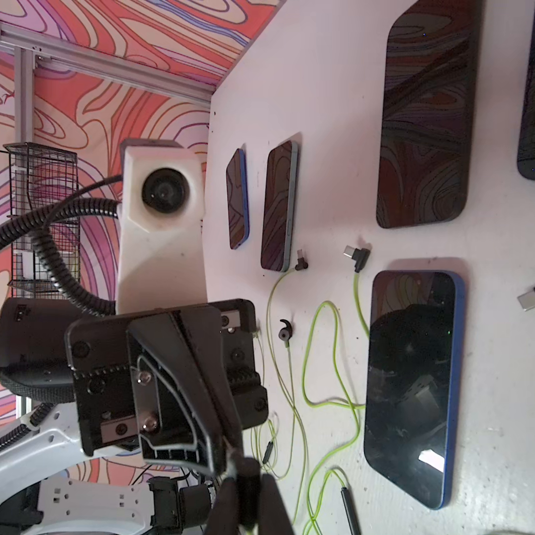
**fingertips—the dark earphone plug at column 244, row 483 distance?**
0.012 meters.

